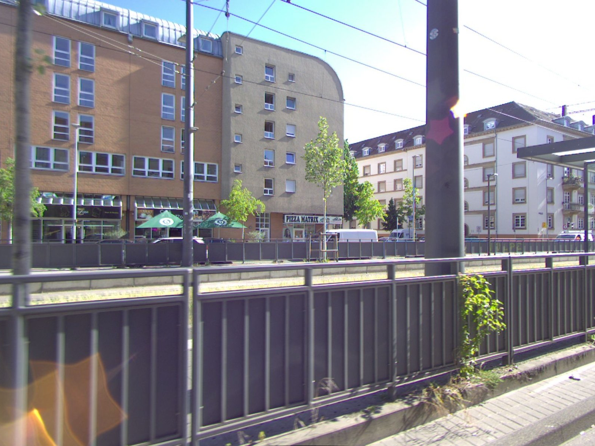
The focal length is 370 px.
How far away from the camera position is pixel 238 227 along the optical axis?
35.9 metres

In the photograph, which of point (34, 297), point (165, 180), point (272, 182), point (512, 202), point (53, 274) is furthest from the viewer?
point (512, 202)

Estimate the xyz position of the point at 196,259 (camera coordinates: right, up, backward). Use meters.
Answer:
(-3.76, -1.31, -13.85)

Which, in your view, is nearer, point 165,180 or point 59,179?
point 59,179

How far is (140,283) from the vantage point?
10047 millimetres

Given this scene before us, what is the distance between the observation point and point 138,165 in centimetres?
3131

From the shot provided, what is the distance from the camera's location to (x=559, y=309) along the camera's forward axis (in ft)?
12.6

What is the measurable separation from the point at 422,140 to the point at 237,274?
28.7ft

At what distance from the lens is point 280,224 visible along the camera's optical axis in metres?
38.2

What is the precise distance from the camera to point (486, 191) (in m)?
49.4

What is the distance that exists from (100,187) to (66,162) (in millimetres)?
2868

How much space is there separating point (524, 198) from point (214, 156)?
38.0 m

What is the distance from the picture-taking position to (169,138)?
34.3 m

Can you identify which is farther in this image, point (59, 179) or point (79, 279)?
point (59, 179)

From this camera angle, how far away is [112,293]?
27.9 ft

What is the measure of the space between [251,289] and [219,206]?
27382 millimetres

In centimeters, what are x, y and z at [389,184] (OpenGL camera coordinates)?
(1578, 632, -6243)

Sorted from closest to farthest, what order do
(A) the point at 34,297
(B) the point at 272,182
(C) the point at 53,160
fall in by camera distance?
(A) the point at 34,297 → (C) the point at 53,160 → (B) the point at 272,182

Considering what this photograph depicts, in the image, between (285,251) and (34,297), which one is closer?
(34,297)

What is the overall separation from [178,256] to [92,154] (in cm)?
2113

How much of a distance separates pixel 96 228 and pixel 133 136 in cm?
784

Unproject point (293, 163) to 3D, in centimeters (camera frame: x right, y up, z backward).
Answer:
(-33, 586, -3752)

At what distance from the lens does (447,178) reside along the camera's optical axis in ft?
11.1
